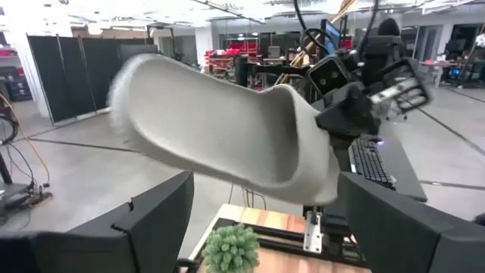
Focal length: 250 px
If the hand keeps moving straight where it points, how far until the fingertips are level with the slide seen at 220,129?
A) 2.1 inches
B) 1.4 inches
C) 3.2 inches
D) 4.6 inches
D
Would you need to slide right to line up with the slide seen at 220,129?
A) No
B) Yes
A
